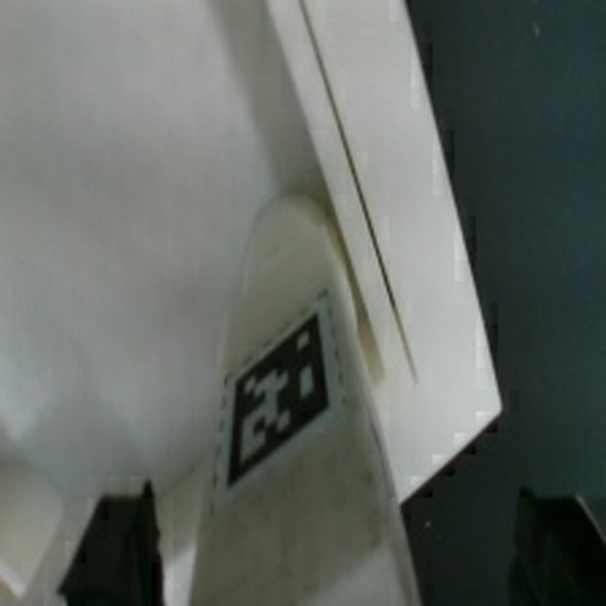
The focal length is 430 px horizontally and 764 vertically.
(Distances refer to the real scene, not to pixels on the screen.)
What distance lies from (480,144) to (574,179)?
0.117 ft

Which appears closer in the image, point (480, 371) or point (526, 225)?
point (480, 371)

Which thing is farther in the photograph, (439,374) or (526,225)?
(526,225)

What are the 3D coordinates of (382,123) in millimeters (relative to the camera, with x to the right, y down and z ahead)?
(19, -25, 107)

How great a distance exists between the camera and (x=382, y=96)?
106mm

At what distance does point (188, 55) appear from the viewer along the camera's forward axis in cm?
12.5

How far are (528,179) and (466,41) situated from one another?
0.036 m

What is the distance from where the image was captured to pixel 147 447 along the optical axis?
15.3 centimetres

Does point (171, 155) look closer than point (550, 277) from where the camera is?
Yes

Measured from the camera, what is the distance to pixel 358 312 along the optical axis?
0.123 meters

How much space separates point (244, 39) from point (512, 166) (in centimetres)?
9.1

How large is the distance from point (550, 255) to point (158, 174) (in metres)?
0.135

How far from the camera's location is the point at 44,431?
0.148 metres

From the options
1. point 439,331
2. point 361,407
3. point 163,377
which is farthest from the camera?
point 163,377

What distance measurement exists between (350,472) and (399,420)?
68 millimetres

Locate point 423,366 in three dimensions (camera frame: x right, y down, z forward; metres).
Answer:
(0.034, 0.011, 0.125)

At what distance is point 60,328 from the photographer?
0.140m

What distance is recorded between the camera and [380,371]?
4.90 inches

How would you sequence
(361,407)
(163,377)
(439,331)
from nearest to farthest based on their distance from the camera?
(361,407) → (439,331) → (163,377)

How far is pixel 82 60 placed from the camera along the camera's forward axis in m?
0.123

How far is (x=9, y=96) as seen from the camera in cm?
12.3

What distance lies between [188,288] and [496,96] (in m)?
0.106

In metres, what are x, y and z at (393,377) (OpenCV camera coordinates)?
(0.025, 0.013, 0.125)
